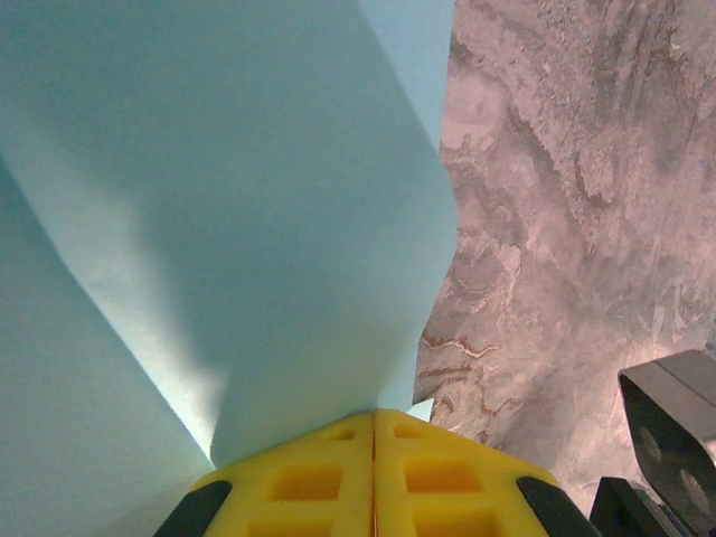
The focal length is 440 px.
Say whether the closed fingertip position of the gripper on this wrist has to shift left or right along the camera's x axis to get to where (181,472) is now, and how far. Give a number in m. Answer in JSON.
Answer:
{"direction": "left", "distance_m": 0.029}

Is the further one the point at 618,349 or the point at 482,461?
the point at 618,349

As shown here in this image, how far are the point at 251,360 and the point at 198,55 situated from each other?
4.3 centimetres

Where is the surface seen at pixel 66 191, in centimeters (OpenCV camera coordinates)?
(-3.2, -0.8, 4.7)

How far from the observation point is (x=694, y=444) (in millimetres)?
103

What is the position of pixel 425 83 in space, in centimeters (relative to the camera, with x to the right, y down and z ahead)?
(1.1, -3.3, 7.8)

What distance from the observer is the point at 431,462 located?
7.0cm

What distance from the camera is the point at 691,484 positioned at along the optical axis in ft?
0.366

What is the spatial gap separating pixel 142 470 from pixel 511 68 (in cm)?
10.2

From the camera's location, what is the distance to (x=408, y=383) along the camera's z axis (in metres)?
0.098

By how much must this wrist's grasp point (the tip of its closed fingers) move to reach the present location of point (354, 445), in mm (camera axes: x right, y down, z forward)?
(-3, -5, -19)

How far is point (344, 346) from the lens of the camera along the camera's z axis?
0.081 m

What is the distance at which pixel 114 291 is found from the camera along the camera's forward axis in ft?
0.173

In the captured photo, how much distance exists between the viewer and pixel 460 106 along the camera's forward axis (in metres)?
0.087

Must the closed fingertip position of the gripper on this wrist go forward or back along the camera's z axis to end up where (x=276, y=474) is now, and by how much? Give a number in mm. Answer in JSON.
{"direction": "back", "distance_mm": 25}

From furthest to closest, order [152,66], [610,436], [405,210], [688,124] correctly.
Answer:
1. [610,436]
2. [688,124]
3. [405,210]
4. [152,66]

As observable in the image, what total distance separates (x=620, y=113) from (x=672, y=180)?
87mm

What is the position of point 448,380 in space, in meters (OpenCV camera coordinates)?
(0.021, 0.028, 0.111)

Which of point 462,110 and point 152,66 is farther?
point 462,110

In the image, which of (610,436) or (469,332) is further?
(610,436)

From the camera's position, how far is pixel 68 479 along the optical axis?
5.5 centimetres

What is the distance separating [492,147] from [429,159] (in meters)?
0.022

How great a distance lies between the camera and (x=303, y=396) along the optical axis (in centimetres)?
7.8

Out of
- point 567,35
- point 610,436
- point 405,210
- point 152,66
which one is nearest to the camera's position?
point 152,66

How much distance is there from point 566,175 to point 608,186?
35mm

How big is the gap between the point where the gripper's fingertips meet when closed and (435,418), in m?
0.026

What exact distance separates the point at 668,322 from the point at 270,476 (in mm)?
299
